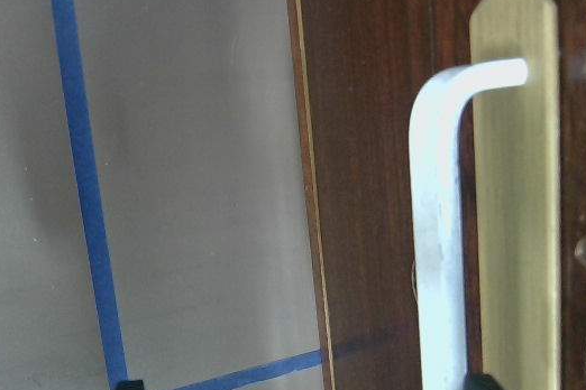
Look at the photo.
[request] how much distance between gripper fingers and the brass-coloured plate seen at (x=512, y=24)
[reply] ~0.125 m
[request] How much do the fingers need to go left or right to get in line with the handle?
[reply] 0.035 m right
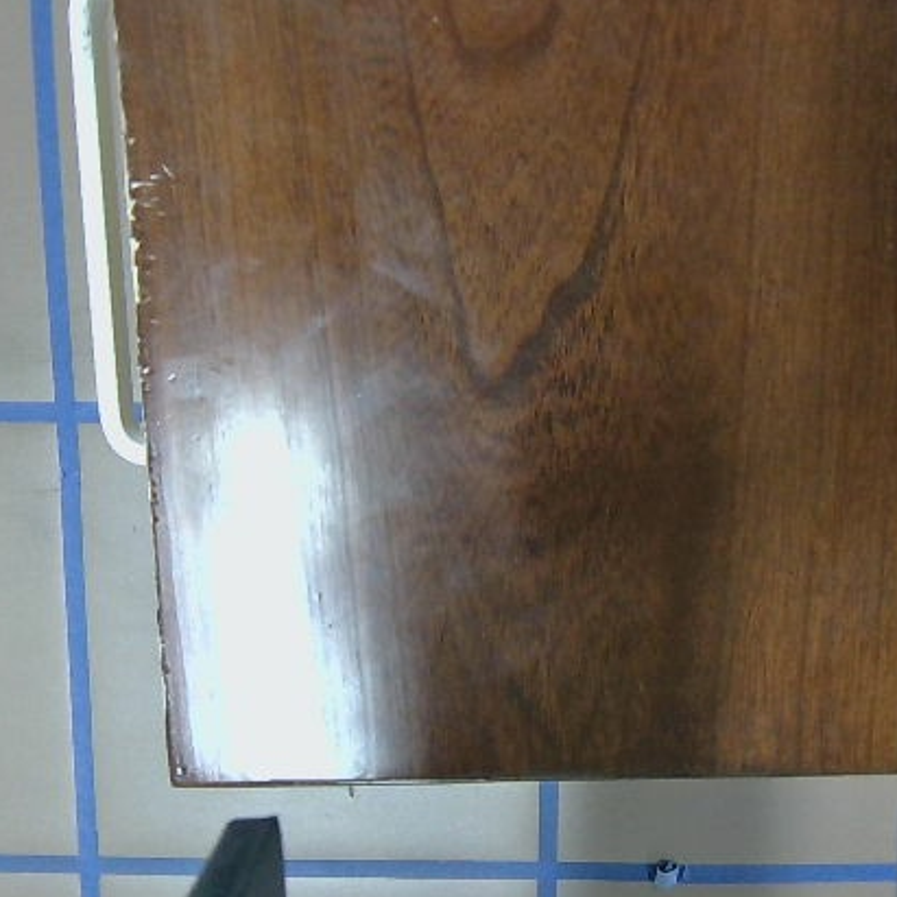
[request] how much distance between gripper fingers and the handle
[reply] ~0.261 m
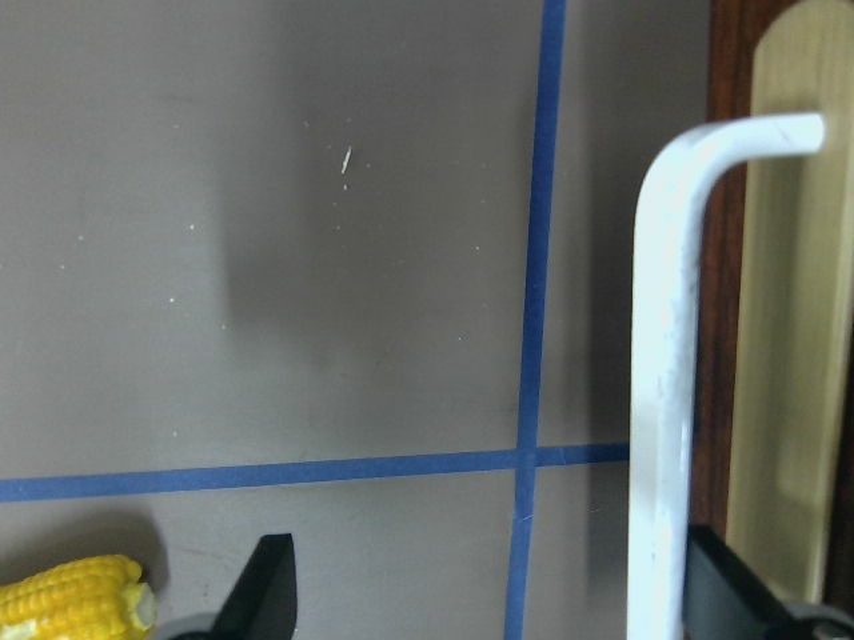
[request] how much distance between gripper fingers and the corn
[reply] ~0.159 m
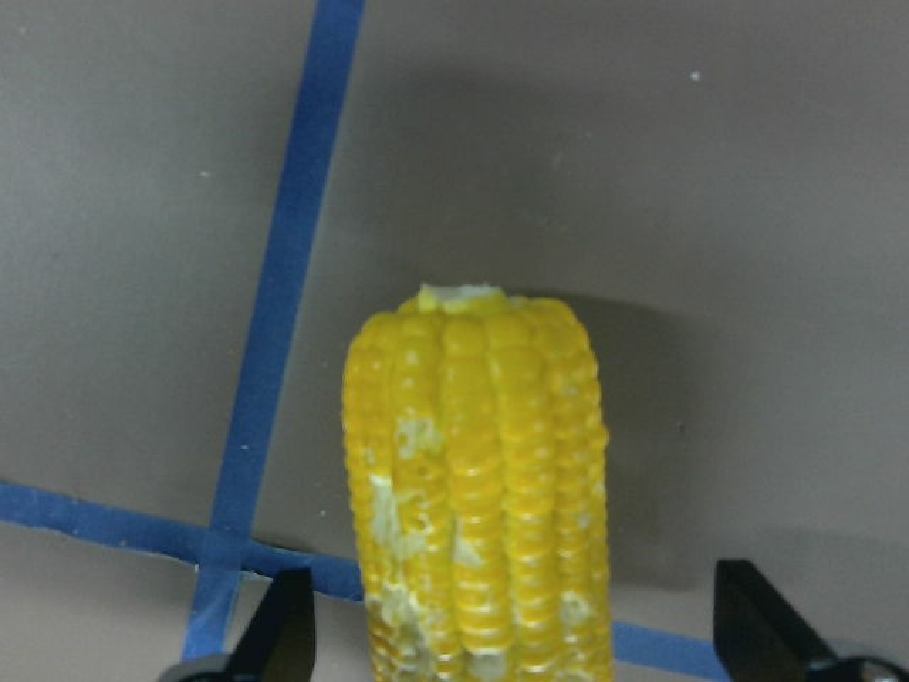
[request] how much distance between gripper fingers and the corn
[reply] ~0.068 m
